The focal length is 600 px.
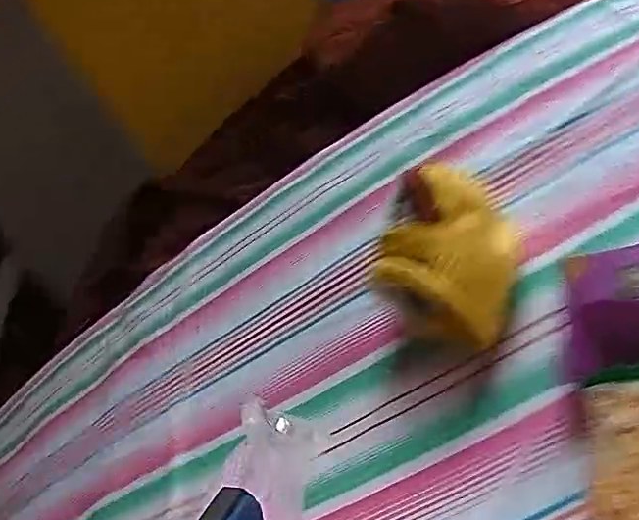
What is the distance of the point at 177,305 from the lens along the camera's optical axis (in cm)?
42.7

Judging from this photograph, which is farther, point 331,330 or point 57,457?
point 57,457

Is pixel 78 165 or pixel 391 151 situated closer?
pixel 391 151

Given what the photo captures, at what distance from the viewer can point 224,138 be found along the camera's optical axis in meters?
0.877

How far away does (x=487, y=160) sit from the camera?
312mm

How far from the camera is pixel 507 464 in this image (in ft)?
0.660

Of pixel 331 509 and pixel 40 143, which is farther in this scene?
pixel 40 143

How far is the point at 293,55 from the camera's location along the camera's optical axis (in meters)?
0.867

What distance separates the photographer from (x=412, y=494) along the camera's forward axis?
21.9cm

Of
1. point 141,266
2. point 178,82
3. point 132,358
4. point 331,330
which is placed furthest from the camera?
point 178,82

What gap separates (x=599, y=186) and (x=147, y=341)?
0.320 m

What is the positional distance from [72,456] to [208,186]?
1.225ft

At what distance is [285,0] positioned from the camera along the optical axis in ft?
2.705

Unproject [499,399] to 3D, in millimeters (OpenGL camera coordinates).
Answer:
(69, -54, -220)

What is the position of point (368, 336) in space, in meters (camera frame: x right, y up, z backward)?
(0.024, -0.036, -0.287)

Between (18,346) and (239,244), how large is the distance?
2.845ft

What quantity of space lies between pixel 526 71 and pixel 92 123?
0.799m

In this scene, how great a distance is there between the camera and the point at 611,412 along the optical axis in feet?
0.558

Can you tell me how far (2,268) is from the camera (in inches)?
42.76

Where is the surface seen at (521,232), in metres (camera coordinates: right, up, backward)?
(0.092, 0.014, -0.266)

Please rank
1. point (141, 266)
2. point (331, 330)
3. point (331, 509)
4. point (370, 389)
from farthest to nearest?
1. point (141, 266)
2. point (331, 330)
3. point (370, 389)
4. point (331, 509)

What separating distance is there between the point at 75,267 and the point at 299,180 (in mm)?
824

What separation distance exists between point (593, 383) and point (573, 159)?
5.20 inches
